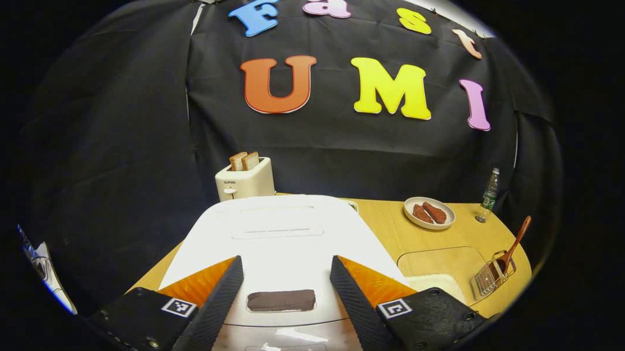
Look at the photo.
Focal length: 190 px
1. Give the 3D distance separating the spot at (431,114) and the spot at (429,234).
A) 33.0 inches
B) 21.8 inches
C) 14.4 inches
D) 9.5 inches
B
2. Let me know whether the spot at (429,234) is farther from the camera than 10 inches.
A) No
B) Yes
B
3. what depth is the spot at (150,154) at
A) 35.2 inches
B) 109.6 inches
C) 19.9 inches
D) 62.1 inches
C
4. Find the real distance, not the image one, between the spot at (444,229) and the spot at (288,51).
A) 36.8 inches
B) 67.4 inches
A
5. Compare the depth of the spot at (431,114) and the spot at (444,229). Which is farther?
A) the spot at (431,114)
B) the spot at (444,229)
A
6. depth of the spot at (288,51)
A) 24.1 inches
B) 45.8 inches
A
7. Camera distance of the spot at (346,81)?
A) 25.3 inches
B) 13.7 inches
A
